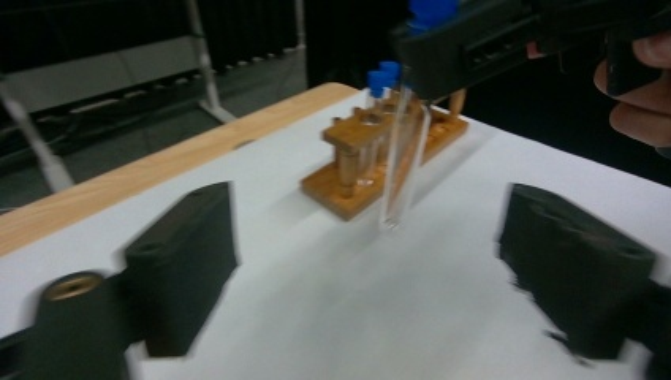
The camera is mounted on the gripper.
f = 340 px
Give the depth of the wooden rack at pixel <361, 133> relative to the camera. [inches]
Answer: Around 11.6 inches
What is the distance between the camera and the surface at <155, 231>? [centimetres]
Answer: Around 7.8 centimetres
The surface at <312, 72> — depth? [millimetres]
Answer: Around 1540 millimetres
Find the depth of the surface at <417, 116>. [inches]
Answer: Around 5.6 inches
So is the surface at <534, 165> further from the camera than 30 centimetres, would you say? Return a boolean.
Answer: True
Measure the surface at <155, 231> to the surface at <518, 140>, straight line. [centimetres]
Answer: Around 47.4 centimetres
